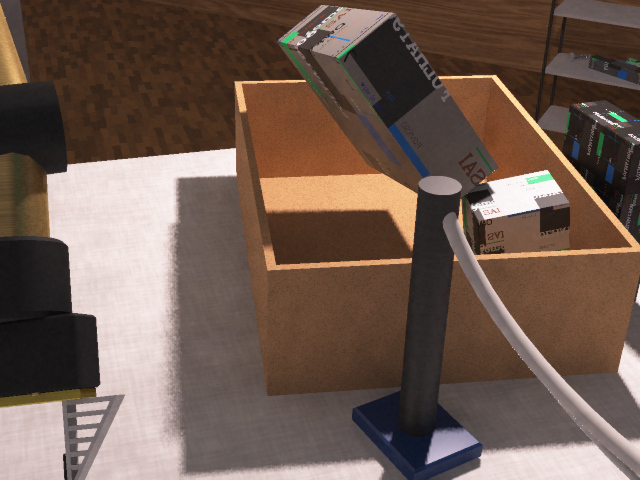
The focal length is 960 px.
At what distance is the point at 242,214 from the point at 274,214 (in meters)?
0.037

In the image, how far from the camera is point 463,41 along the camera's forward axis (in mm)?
3611

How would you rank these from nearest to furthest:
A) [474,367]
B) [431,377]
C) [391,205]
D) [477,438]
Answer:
[431,377]
[477,438]
[474,367]
[391,205]

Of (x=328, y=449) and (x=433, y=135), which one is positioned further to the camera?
(x=433, y=135)

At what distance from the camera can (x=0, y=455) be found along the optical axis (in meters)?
0.709

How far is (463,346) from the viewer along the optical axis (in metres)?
0.780

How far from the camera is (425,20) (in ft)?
11.952

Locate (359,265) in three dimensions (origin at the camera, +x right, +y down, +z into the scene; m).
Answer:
(0.030, 0.019, 0.727)

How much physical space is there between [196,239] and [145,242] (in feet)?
0.172

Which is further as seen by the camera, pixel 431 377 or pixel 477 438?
pixel 477 438

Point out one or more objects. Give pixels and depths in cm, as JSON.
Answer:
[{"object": "box", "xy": [386, 96], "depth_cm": 78.1}]

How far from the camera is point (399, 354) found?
2.541 ft

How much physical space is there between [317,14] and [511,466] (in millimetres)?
472

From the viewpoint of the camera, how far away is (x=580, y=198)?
2.821 ft

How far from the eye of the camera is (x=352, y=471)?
70.4 cm

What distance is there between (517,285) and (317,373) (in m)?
0.175

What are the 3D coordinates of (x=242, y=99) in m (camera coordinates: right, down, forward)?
(-0.082, -0.149, 1.014)

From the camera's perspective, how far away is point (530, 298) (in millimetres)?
765
